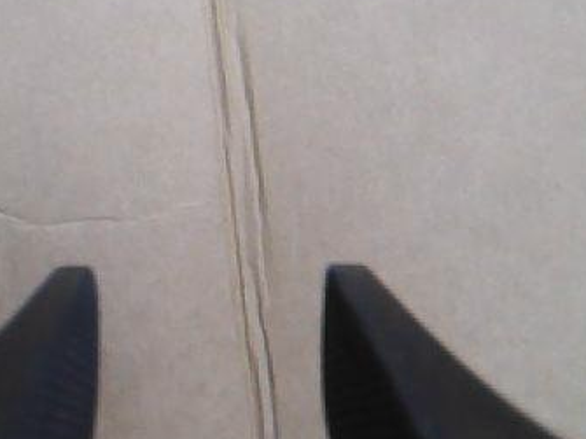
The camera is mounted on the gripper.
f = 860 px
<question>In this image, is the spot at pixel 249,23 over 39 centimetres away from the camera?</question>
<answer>no</answer>
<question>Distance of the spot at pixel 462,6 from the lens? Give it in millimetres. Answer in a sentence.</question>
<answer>The spot at pixel 462,6 appears at a camera distance of 220 millimetres.</answer>
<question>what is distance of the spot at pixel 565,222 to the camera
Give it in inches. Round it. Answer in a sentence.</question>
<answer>The distance from the camera to the spot at pixel 565,222 is 9 inches.</answer>
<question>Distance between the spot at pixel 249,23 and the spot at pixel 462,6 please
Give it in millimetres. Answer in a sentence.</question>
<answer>Going straight from the spot at pixel 249,23 to the spot at pixel 462,6 covers 54 millimetres.</answer>
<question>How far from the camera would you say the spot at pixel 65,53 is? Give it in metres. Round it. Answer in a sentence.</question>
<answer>Looking through the camera, the spot at pixel 65,53 is about 0.21 metres away.</answer>
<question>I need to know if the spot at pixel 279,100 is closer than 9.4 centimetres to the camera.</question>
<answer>no</answer>
